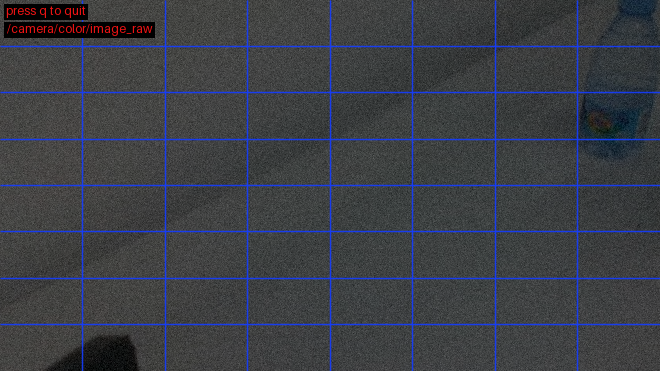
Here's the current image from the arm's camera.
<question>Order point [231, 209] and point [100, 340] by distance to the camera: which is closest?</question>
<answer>point [100, 340]</answer>
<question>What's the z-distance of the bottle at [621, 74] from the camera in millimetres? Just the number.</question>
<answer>629</answer>
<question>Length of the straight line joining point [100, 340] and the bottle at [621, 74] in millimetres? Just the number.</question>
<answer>611</answer>
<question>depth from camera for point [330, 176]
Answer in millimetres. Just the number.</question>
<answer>681</answer>
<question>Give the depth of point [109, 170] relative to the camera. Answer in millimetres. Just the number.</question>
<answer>675</answer>
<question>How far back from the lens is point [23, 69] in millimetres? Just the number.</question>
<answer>586</answer>
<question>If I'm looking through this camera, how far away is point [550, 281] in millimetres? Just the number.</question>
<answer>550</answer>
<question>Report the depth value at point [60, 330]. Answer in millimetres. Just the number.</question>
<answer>581</answer>
